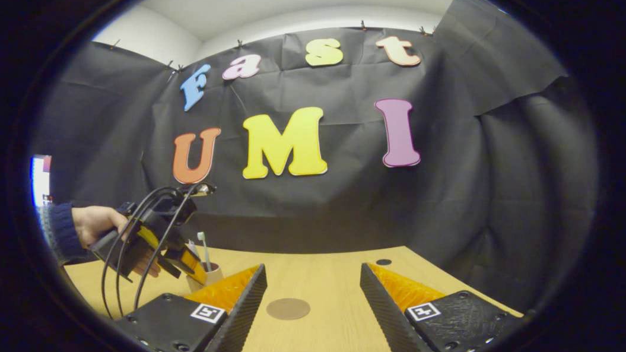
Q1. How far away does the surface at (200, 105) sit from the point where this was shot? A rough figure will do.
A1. 88 cm

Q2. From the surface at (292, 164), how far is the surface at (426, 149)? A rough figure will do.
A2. 53 cm

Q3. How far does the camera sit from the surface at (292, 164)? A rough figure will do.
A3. 74 cm

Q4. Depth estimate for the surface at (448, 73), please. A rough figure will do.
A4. 60 cm

